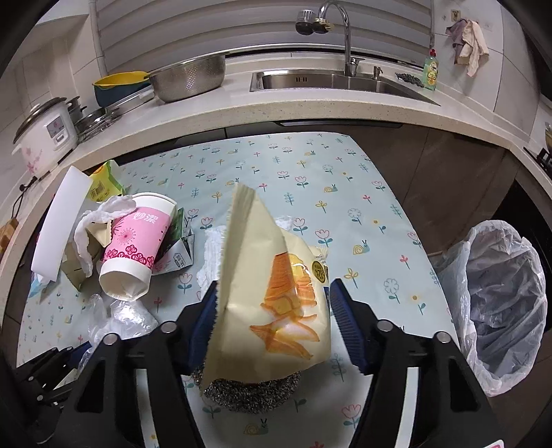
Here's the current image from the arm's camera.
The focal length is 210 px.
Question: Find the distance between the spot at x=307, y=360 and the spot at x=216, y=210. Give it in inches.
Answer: 8.4

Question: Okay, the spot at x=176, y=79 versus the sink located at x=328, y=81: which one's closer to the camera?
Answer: spot at x=176, y=79

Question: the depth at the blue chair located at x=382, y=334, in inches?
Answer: blue chair not found

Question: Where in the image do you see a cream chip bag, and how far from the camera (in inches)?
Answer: x=276, y=276, 4.0 inches

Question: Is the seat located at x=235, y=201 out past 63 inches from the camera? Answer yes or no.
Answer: seat not found

